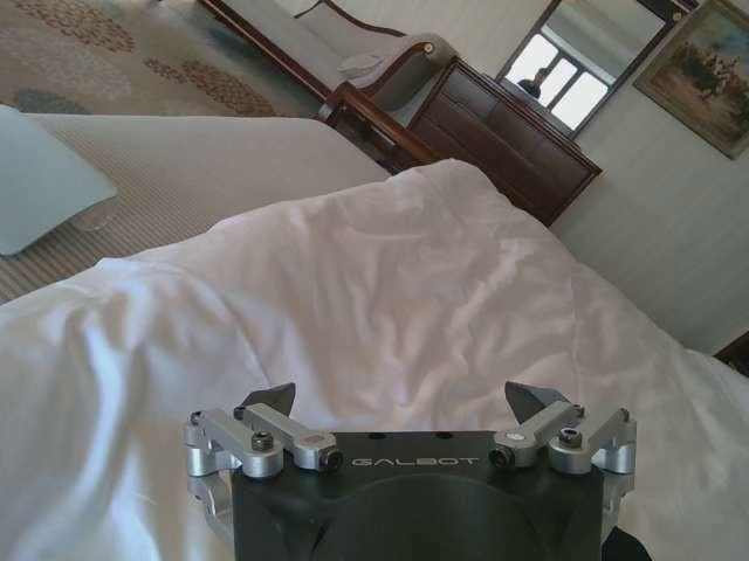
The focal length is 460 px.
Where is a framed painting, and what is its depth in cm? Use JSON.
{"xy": [695, 78], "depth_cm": 284.6}
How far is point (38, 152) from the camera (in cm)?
55.2
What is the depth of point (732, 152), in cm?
290.6
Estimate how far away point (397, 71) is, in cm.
272.9
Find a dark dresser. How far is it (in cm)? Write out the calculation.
Pixel: (472, 122)
Edge pixels: (430, 93), (578, 192)
Apparent span = √((578 - 430)² + (192 - 93)²) = 178 px
Physical span ≈ 112.1 cm
Depth = focal length × physical span / apparent span = 460 × 112.1 / 178 = 289.7 cm
